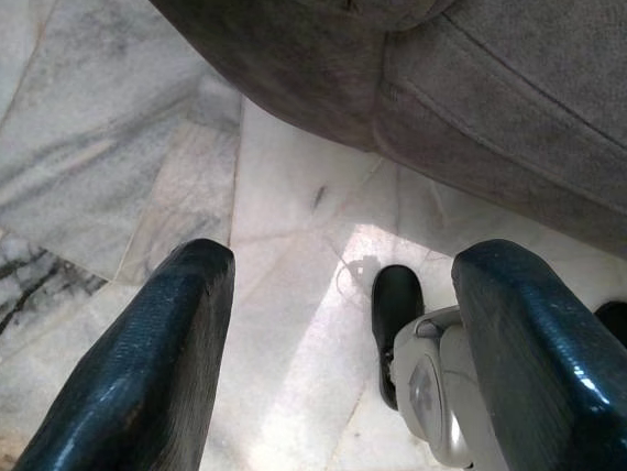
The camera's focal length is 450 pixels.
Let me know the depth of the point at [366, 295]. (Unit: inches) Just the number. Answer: 24.9
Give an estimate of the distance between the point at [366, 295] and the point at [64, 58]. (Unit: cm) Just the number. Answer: 61.4
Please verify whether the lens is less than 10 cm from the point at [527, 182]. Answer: no
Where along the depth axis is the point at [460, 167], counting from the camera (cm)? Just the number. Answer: 29.3
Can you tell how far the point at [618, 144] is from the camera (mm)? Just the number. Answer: 220
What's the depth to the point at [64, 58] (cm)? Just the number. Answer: 71.5
